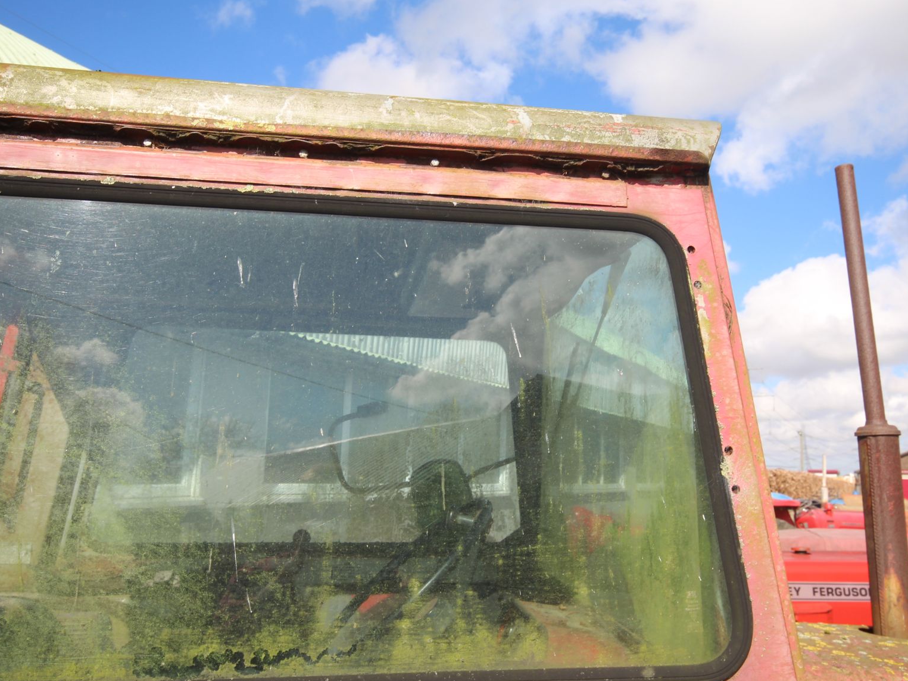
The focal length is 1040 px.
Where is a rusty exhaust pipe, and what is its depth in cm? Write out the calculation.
Position in the image: (877, 446)
Edge pixels: (846, 165), (898, 634)
Apparent size = sqrt((898 - 846)**2 + (634 - 165)**2) = 472 px
True size ~ 82.0 cm
Distance from the camera = focal length * true size / apparent size = 1040 * 82.0 / 472 = 180.7 cm
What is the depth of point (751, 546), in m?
1.390
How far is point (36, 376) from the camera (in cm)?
129.9
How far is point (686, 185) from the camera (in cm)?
153.4
